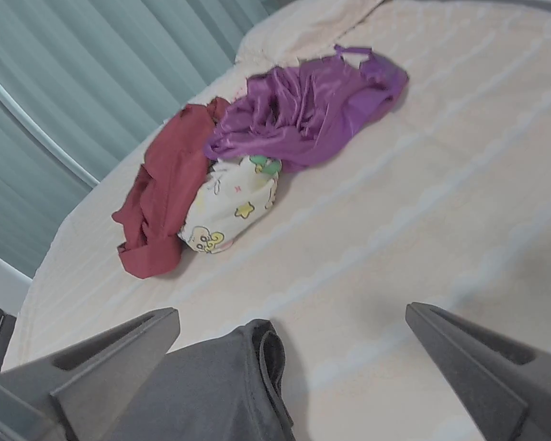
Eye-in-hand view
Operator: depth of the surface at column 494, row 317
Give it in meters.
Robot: It's roughly 0.127 meters from the lens.
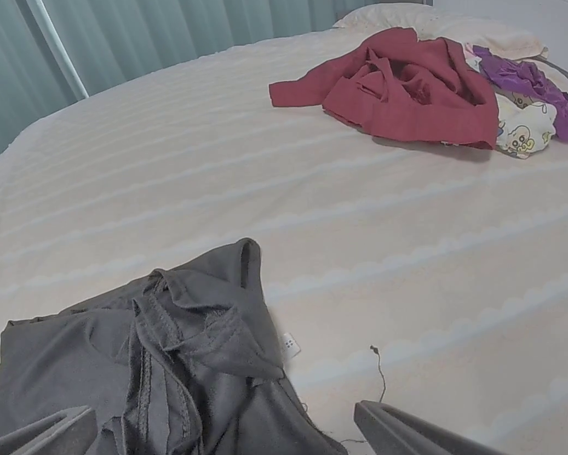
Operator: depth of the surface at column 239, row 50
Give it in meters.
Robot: It's roughly 1.026 meters from the lens.
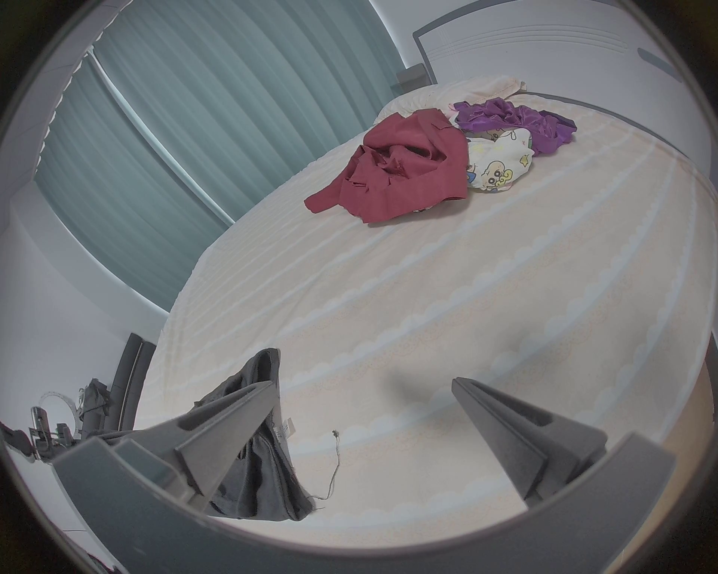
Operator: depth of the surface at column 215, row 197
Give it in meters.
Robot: It's roughly 1.227 meters from the lens.
